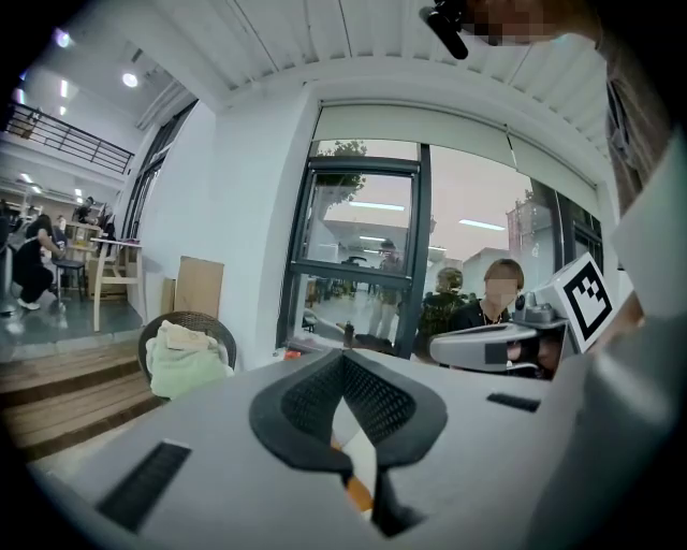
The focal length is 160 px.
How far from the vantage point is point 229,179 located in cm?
99.3

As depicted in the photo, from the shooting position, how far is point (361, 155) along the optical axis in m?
1.102

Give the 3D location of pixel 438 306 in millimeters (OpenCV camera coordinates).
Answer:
(673, 245, 1027)

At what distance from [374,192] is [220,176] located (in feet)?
4.062

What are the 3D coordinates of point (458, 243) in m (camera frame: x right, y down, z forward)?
(0.832, -0.204, 1.005)

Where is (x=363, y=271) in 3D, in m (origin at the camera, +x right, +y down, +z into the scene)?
(0.141, -0.004, 1.081)

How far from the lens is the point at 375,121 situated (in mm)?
1022

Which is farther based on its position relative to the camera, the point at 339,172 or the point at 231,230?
the point at 339,172

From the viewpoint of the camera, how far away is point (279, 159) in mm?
909

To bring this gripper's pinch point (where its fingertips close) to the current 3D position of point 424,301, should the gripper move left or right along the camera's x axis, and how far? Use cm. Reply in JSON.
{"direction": "right", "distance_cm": 55.9}

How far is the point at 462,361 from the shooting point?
111 mm

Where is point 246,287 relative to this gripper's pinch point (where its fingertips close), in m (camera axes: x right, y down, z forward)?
(-0.601, 0.043, 0.805)

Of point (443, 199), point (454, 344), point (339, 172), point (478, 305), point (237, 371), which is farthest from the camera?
point (339, 172)

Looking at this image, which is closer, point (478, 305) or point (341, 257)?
point (478, 305)

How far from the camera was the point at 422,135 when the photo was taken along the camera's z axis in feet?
3.124

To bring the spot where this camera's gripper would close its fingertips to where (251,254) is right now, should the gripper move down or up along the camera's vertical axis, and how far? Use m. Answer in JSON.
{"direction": "up", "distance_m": 0.162}

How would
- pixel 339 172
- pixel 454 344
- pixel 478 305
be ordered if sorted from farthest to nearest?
pixel 339 172
pixel 478 305
pixel 454 344

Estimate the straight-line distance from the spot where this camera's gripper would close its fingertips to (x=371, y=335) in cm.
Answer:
120.5

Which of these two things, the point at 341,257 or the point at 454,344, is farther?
the point at 341,257

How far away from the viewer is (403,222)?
3.522 ft

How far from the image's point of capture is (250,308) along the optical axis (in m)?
0.902

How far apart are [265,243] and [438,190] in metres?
1.241

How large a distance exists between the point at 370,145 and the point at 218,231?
1336 mm

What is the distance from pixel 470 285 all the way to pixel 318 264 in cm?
111.3

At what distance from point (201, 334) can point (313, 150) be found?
1554 mm

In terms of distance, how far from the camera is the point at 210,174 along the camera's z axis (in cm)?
104.9

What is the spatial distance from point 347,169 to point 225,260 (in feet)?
3.628
